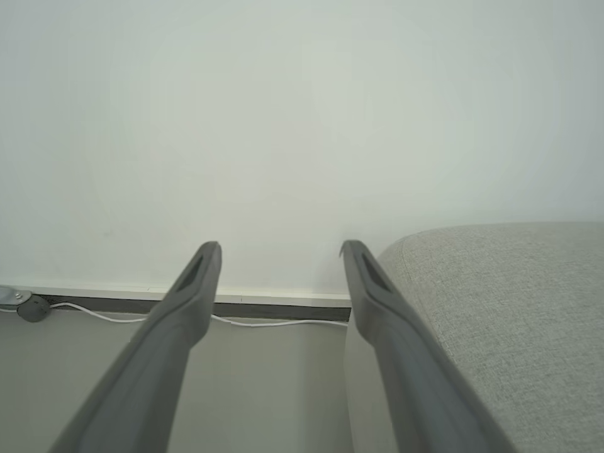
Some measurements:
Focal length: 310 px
What's the distance from my viewpoint to pixel column 42, row 414? Give it in centimetres. Return JSON.
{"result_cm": 42.1}

distance pixel column 62, row 123 and pixel column 537, row 420
Give it in centimetres. Return JSON.
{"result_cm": 58.6}

Out of pixel column 445, row 394 and pixel column 548, row 404, which is closer in? Return JSON.
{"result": "pixel column 445, row 394"}

how far away is pixel column 314, row 357 from the camera in this shot
Give it in centimetres. Return JSON.
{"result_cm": 53.0}

Which is closest to the camera between pixel column 62, row 123 and pixel column 537, row 420? Return JSON.
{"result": "pixel column 537, row 420"}

